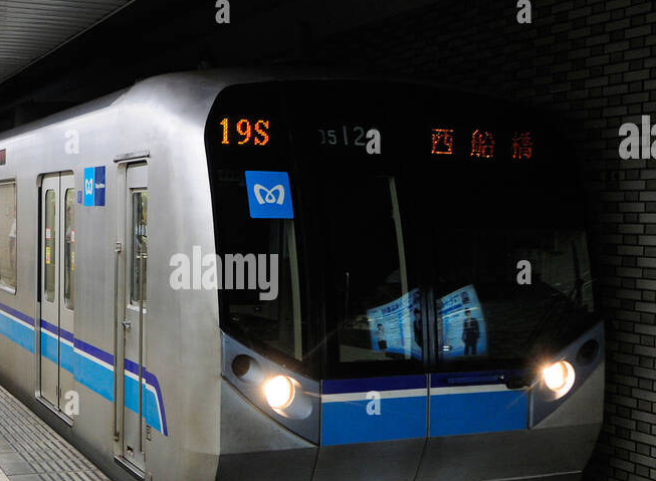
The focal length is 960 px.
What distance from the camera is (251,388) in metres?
4.05

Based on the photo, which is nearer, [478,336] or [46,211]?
[478,336]

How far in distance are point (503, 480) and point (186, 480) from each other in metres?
1.60

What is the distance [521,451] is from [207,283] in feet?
5.99

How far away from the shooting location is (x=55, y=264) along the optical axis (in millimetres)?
6595

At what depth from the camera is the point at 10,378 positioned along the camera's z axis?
27.1 ft

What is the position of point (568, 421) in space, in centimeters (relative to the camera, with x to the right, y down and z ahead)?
(119, 91, 487)

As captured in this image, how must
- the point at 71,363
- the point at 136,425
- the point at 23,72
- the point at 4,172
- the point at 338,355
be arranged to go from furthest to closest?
the point at 23,72, the point at 4,172, the point at 71,363, the point at 136,425, the point at 338,355

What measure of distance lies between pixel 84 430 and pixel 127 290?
4.40 ft

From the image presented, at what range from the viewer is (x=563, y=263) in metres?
4.93

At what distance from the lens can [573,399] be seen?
488cm

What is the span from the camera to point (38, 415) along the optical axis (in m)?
7.23

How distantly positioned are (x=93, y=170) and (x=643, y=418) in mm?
3371

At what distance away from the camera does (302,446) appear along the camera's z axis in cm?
413

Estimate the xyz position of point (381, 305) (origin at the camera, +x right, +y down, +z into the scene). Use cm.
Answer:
(24, 30, 437)

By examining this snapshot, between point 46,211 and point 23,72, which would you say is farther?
point 23,72

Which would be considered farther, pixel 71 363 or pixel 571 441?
pixel 71 363

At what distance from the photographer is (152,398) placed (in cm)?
457

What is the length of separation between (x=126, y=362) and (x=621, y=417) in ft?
9.02

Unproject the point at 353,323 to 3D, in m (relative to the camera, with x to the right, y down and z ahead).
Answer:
(0.11, 0.37, 4.28)

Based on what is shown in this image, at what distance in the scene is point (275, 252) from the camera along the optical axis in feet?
13.7

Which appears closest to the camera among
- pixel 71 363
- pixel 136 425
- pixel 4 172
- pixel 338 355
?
pixel 338 355

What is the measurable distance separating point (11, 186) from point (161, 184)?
4.10 metres
